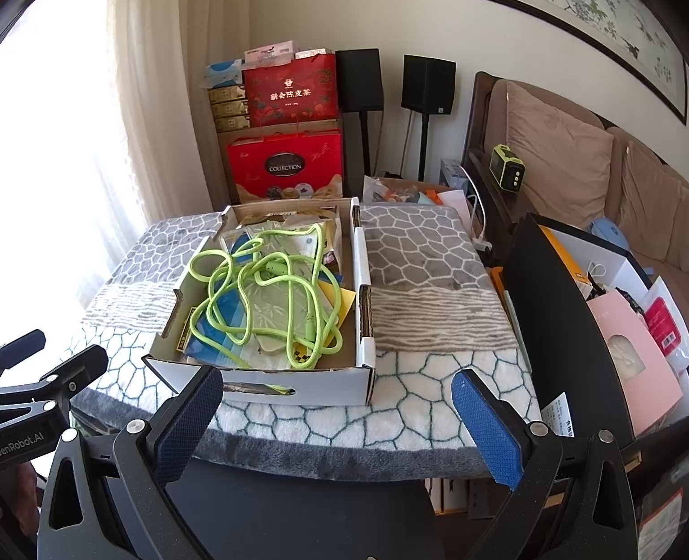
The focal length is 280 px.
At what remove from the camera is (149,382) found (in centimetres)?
21.6

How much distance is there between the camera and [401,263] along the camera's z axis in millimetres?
348

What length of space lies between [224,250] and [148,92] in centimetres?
49.8

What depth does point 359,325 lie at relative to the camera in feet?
0.702

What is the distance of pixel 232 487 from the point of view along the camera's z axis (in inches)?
6.15

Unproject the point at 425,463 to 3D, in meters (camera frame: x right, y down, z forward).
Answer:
(0.062, 0.137, 0.168)

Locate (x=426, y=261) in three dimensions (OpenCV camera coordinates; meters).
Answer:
(0.107, -0.024, 0.350)

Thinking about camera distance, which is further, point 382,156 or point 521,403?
point 382,156

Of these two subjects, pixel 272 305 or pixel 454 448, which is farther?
pixel 272 305

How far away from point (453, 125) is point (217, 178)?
0.948m

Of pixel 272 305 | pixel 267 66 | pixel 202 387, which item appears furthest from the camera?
pixel 267 66

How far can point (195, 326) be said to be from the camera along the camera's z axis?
224 millimetres

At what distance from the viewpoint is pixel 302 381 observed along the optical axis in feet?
0.575

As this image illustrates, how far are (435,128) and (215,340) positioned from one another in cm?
116.1

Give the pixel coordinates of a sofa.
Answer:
(569,160)

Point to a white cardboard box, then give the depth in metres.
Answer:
(299, 387), 0.180 metres

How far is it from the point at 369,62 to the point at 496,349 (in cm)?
84.0

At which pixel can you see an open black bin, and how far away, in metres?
[569, 313], 0.211 metres

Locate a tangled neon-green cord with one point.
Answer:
(272, 295)

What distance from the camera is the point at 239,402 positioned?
0.208 meters

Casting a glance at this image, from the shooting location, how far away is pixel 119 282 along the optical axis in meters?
0.340
